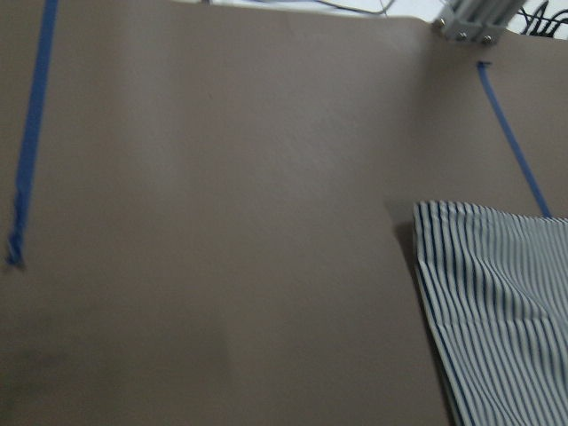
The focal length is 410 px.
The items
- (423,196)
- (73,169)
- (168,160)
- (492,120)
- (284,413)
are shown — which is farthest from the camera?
(492,120)

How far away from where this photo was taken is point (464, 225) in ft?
1.08

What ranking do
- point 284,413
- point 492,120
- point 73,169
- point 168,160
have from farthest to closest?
1. point 492,120
2. point 168,160
3. point 73,169
4. point 284,413

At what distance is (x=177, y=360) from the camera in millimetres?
225

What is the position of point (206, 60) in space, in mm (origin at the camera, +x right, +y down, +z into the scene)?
(-61, -121, 322)

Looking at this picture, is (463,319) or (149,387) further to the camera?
(463,319)

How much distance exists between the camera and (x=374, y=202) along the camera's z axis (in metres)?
0.32

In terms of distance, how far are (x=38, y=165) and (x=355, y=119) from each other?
0.24m

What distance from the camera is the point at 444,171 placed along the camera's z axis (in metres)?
0.35

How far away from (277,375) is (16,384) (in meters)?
0.13

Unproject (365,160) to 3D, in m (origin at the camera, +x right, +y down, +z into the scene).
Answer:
(0.065, -0.044, 0.333)

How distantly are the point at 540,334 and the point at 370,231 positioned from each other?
15.0 cm

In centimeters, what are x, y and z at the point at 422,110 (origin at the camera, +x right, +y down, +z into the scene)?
(12.7, -9.7, 38.1)

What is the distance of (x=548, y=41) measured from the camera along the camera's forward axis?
51.5 cm

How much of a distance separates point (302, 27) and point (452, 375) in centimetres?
31.0

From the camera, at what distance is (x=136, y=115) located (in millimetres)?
281

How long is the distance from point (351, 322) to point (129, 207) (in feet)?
0.52

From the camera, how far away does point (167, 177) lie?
269 mm

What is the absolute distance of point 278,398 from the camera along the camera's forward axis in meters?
0.23

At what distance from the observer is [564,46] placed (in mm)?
524

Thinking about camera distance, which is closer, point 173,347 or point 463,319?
point 173,347

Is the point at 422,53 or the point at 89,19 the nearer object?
the point at 89,19

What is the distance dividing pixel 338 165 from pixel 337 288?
99 millimetres
